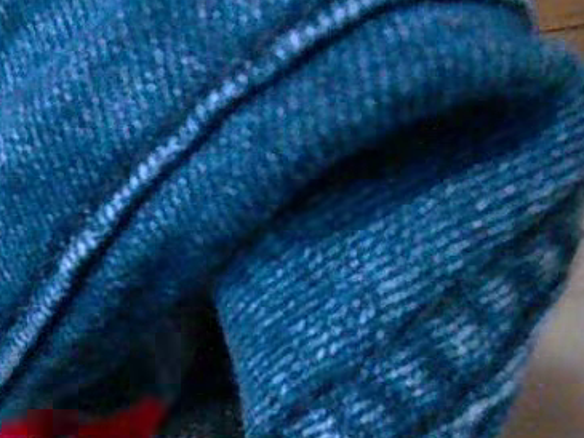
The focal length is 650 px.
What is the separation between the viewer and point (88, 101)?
63 millimetres

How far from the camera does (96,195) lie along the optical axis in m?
0.058

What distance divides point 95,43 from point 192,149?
1.3 cm

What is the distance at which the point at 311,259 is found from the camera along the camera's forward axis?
0.186ft

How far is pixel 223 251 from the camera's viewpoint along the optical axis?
6.0cm

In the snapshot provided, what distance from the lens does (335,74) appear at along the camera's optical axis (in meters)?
0.056

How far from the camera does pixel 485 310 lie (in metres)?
0.059

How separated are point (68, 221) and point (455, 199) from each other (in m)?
0.035

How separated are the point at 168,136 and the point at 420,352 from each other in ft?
0.094

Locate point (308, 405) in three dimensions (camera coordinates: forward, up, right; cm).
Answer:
(5.6, -1.6, 0.1)

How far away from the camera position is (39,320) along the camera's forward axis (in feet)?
0.197

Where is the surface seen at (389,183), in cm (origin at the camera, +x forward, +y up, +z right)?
(5.7, 0.3, 0.8)

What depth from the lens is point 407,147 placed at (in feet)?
0.189

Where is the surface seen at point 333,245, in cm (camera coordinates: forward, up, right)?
(5.7, -0.2, 0.3)

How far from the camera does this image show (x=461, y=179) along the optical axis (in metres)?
0.059

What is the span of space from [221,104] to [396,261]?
20mm
